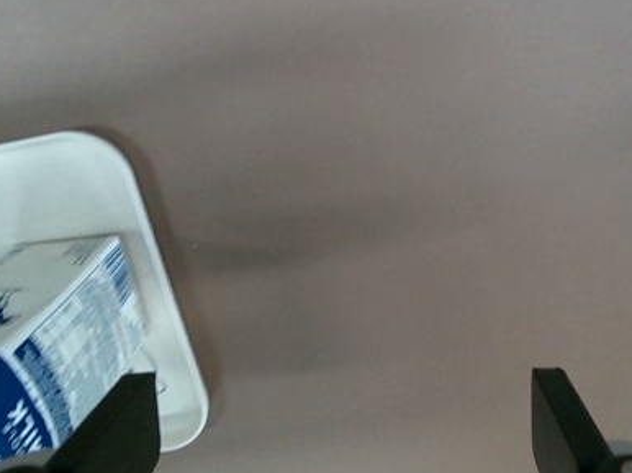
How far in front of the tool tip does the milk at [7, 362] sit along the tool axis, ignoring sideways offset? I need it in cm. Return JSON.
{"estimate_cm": 10.7}
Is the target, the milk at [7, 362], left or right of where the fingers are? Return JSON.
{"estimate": "left"}
